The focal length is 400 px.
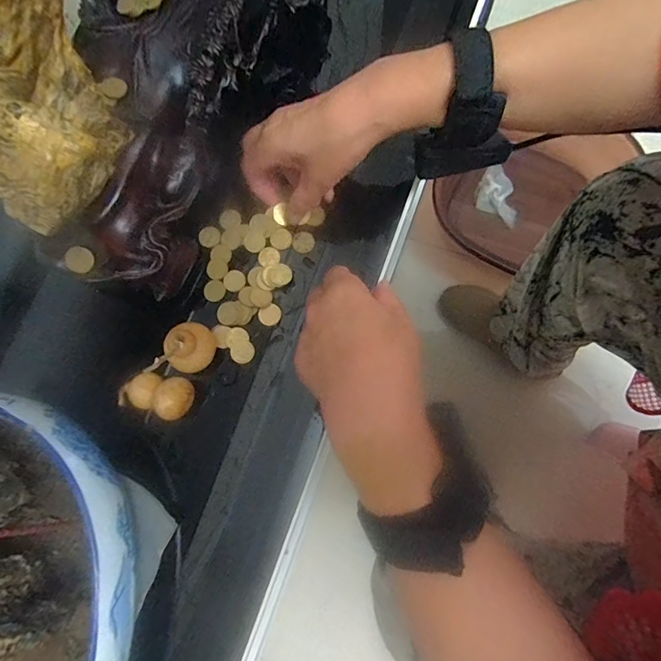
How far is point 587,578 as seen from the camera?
30.1 cm

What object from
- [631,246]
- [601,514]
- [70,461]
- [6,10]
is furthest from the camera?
[601,514]

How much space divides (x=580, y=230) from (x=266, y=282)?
0.939ft

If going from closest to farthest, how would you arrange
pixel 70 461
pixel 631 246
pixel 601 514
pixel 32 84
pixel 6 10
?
pixel 6 10 → pixel 32 84 → pixel 70 461 → pixel 631 246 → pixel 601 514

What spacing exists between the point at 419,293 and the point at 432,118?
0.574 metres

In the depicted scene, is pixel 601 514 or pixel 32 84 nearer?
pixel 32 84

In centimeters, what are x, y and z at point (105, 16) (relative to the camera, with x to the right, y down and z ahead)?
(-19.7, -27.4, 35.2)

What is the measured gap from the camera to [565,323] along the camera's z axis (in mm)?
468

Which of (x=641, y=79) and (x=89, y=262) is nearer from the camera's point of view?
(x=641, y=79)

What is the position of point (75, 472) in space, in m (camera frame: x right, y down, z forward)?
(-0.179, 0.099, 0.283)

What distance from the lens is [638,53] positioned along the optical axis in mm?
224

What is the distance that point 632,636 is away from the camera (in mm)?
248

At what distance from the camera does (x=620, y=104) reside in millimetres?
244

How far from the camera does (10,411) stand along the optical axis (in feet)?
0.956

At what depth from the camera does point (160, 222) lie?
0.326 meters

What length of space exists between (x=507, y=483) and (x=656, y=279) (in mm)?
498

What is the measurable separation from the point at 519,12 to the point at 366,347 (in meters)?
1.201

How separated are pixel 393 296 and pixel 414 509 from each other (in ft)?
0.468

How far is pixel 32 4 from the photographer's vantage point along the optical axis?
231mm

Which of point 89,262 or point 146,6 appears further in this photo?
point 146,6

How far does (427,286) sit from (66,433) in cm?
67.9

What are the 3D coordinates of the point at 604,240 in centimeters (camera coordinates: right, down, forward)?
(22.8, -7.5, 33.6)

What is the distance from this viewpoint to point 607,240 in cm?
33.3
